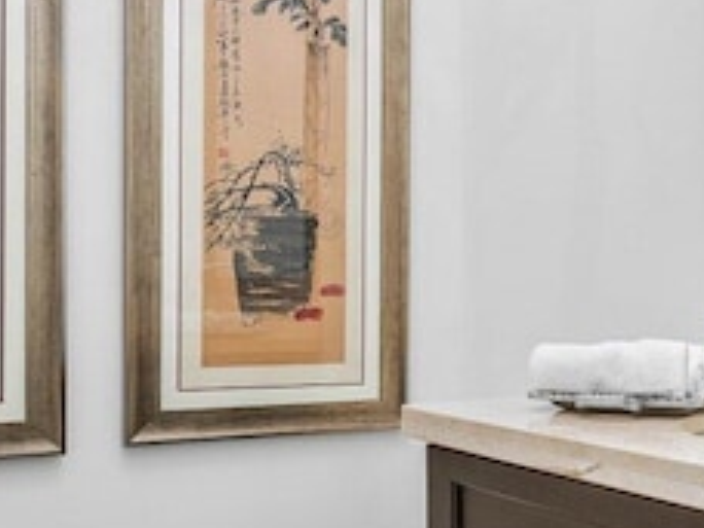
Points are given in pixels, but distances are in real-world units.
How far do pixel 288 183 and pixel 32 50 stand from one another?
49cm

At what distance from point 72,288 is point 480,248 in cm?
80

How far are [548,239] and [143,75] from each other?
31.1 inches

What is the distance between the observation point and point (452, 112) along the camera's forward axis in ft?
7.30

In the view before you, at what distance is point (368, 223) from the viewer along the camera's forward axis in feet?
6.90

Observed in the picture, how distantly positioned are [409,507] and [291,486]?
0.27 metres

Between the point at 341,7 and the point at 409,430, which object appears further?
the point at 341,7

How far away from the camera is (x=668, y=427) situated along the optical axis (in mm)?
1080

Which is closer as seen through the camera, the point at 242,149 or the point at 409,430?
the point at 409,430

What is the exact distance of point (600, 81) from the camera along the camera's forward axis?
1.94 meters

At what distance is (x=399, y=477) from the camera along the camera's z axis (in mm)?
2126

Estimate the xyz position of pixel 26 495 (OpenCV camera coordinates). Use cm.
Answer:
(-53, 39, 182)

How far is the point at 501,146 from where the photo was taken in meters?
2.13

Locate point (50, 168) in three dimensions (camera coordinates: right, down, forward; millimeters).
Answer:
(-488, -154, 1838)

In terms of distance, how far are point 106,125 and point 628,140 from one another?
911mm

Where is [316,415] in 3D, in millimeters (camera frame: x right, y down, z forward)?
(-62, 290, 2034)

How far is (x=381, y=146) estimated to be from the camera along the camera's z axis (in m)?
2.12

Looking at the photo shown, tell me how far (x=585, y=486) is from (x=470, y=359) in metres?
1.18

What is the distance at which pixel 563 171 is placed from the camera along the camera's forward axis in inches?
78.7

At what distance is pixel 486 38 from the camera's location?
2.18 m
